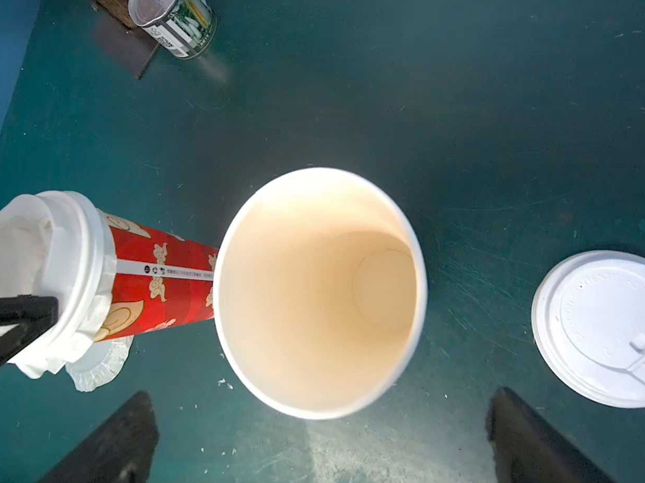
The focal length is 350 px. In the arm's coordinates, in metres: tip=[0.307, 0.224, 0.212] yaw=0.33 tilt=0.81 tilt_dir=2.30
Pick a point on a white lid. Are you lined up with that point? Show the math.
White lid: pixel (619, 318)
Where the gripper would land if lowered straight down: (349, 395)
Gap right in the picture ~ 0.131 m
Gap up in the picture ~ 0.026 m
Picture right, in the arm's axes = (cos(yaw), sin(yaw)) = (cos(0.33), sin(0.33)) = (0.946, 0.324)
Picture up, in the arm's axes = (-sin(yaw), cos(yaw)) = (-0.324, 0.946)
Move = gap right * picture right + gap up * picture up = 0.131 * (0.946, 0.324) + 0.026 * (-0.324, 0.946) = (0.116, 0.067) m
Target = tip + move = (0.307, 0.224) + (0.116, 0.067) = (0.423, 0.291) m
Distance to move = sqrt(0.116**2 + 0.067**2) = 0.134 m
Lined up (within 0.02 m)? 0.134 >= 0.02, so no
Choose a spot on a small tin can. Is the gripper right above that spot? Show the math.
Small tin can: pixel (172, 11)
Where the gripper would land if lowered straight down: (349, 395)
Gap right in the picture ~ -0.221 m
Gap up in the picture ~ 0.319 m
Picture right, in the arm's axes = (cos(yaw), sin(yaw)) = (cos(0.33), sin(0.33)) = (0.946, 0.324)
Picture up, in the arm's axes = (-sin(yaw), cos(yaw)) = (-0.324, 0.946)
Move = gap right * picture right + gap up * picture up = -0.221 * (0.946, 0.324) + 0.319 * (-0.324, 0.946) = (-0.312, 0.230) m
Target = tip + move = (0.307, 0.224) + (-0.312, 0.230) = (-0.005, 0.454) m
Distance to move = sqrt((-0.312)**2 + 0.230**2) = 0.388 m
Lined up (within 0.02 m)? 0.388 >= 0.02, so no
